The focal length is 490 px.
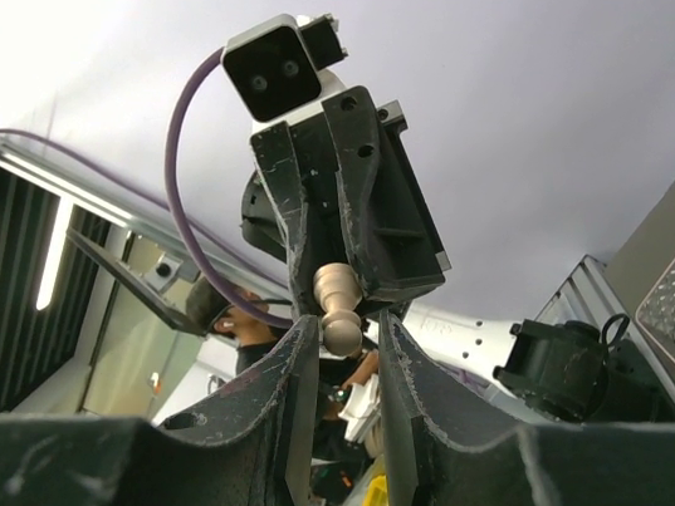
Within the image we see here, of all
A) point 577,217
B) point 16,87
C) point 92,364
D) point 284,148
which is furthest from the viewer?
point 92,364

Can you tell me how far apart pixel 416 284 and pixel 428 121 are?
54.8 centimetres

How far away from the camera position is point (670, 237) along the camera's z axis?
1.853 ft

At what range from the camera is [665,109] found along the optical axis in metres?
0.628

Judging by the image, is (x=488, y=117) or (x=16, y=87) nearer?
(x=488, y=117)

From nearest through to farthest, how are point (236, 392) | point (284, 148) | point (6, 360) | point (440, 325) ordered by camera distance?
point (236, 392) < point (284, 148) < point (440, 325) < point (6, 360)

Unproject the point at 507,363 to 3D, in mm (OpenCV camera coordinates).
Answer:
(161, 105, 459)

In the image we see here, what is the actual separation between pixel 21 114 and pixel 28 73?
0.071 m

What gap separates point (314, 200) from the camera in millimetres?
216

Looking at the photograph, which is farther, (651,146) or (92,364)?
(92,364)

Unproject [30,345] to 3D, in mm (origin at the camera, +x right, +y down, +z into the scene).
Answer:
(-2443, 743, 4012)

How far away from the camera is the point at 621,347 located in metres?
0.547

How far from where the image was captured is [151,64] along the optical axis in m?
0.728

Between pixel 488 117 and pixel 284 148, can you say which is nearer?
pixel 284 148

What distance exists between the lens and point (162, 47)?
28.11 inches

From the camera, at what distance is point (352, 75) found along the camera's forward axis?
692 millimetres

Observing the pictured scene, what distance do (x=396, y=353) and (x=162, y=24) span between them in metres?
0.730

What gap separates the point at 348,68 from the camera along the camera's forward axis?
0.689m

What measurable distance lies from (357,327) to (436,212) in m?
0.635

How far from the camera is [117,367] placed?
14.353ft

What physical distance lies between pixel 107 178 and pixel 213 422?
2.774 ft

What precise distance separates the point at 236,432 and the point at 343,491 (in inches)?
147.83

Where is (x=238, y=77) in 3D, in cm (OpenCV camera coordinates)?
(-5.0, -8.9, 25.2)
